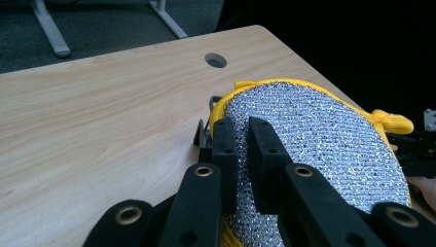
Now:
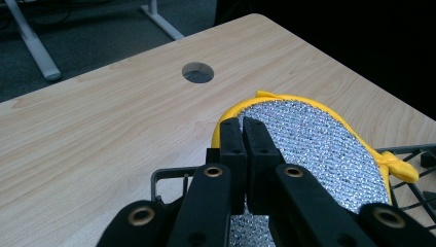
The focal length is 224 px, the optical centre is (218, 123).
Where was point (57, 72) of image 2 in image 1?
[66, 49]
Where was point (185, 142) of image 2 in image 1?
[207, 103]
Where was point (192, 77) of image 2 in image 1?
[211, 63]
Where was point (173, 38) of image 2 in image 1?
[176, 35]
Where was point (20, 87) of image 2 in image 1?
[29, 58]
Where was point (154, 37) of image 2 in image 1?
[160, 32]
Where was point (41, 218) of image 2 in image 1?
[120, 129]
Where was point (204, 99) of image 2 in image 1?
[219, 78]
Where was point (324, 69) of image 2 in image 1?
[304, 73]
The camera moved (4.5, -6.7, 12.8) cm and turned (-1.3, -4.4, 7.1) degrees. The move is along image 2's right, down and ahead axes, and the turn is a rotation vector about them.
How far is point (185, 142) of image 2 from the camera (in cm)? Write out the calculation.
Same point in image 1: (207, 103)
Lens distortion: small
With the camera's turn undone = (207, 103) rotated by (1.3, 4.4, -7.1) degrees = (221, 98)
Shift in y = 98 - 142 = -44 px
Pixels from centre = 98 - 123 = -25 px
Depth = (focal length * move down - pixels from centre * move ahead) / shift = (224 * (-6.7) - (-25) * 12.8) / (-44) = (-1500.8 - (-320)) / (-44) = -1180.8 / (-44) = 26.8 cm
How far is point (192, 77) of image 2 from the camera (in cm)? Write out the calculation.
Same point in image 1: (211, 63)
Lens distortion: small
With the camera's turn undone = (211, 63) rotated by (1.3, 4.4, -7.1) degrees = (220, 58)
Shift in x = 220 - 192 = 28 px
Pixels from centre = 220 - 218 = 2 px
Depth = (focal length * move right - pixels from centre * move ahead) / shift = (224 * 4.5 - 2 * 12.8) / 28 = (1008 - 25.6) / 28 = 982.4 / 28 = 35.1 cm
